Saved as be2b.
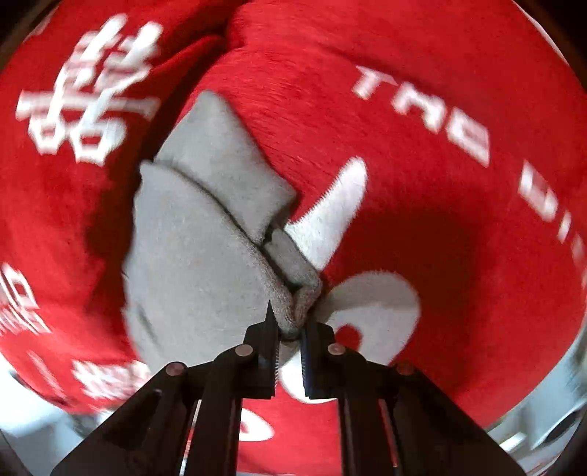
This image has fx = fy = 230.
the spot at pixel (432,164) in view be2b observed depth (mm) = 89
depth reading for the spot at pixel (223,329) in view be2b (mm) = 145
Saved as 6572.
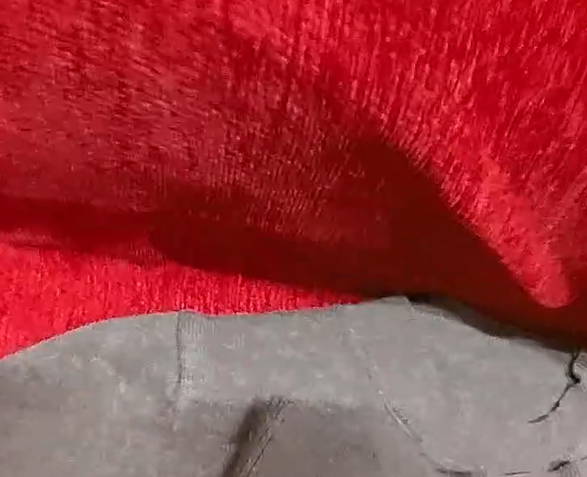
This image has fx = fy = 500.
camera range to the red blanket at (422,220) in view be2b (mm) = 94
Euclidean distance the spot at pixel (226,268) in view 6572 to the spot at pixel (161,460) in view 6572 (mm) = 98
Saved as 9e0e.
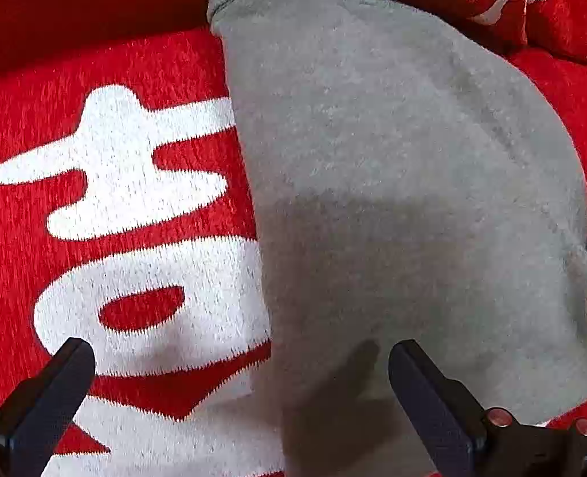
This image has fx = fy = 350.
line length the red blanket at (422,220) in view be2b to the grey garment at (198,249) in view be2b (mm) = 141
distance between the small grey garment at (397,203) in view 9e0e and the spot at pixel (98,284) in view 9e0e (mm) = 152
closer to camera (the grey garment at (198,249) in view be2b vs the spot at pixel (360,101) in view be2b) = spot at pixel (360,101) in view be2b
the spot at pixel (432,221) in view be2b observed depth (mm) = 92
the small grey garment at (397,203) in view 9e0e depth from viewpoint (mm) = 143
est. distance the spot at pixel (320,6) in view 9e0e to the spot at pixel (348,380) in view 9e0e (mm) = 180
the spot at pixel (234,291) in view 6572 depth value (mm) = 247
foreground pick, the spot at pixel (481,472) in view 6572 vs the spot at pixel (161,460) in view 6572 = spot at pixel (161,460) in view 6572
